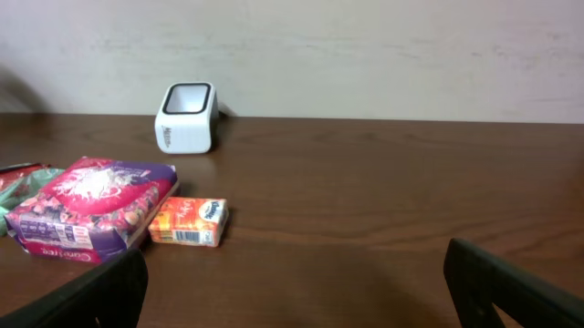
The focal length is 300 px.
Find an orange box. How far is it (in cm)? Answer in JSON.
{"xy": [186, 222], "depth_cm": 30.1}
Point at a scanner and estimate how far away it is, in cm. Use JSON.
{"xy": [186, 117], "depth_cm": 46.5}
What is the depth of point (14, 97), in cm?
64.7
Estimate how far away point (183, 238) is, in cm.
30.5
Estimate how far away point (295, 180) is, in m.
0.42
